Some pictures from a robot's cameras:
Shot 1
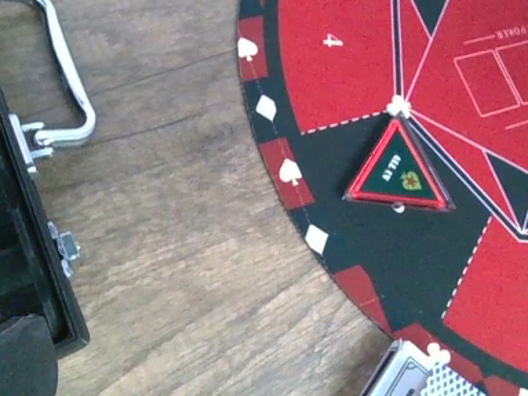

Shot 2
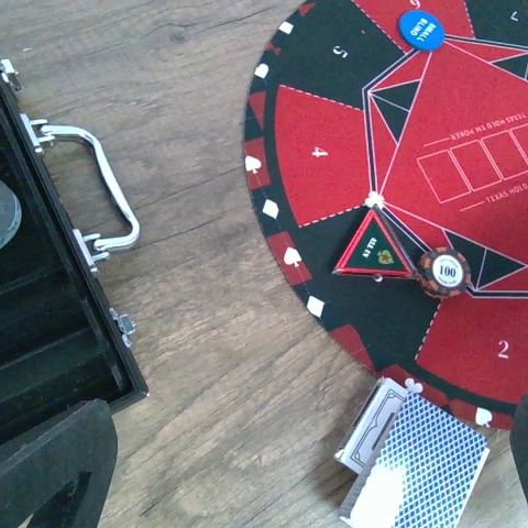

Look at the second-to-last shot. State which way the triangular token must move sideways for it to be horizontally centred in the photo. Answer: left
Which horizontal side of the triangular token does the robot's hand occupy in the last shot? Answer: left
